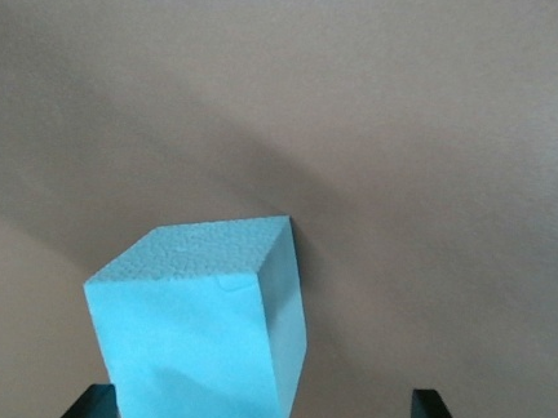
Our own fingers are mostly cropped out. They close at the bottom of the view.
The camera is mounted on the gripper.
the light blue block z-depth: 15.8 cm
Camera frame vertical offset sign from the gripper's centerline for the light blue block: Up
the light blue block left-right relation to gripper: Left
